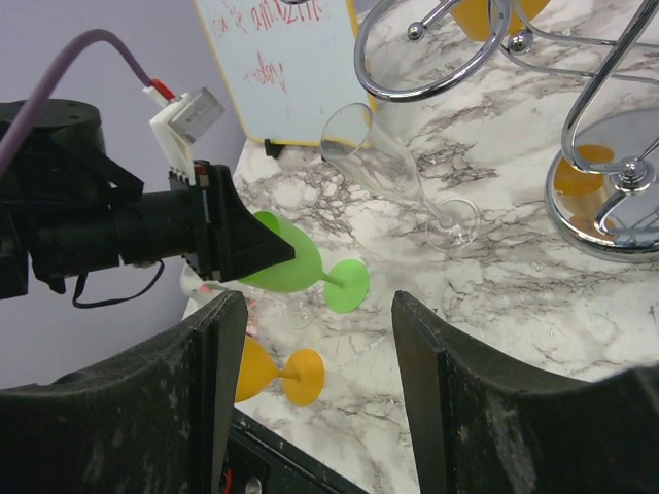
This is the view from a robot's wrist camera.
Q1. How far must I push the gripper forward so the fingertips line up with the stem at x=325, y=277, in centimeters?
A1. Roughly 22.1 cm ahead of the tips.

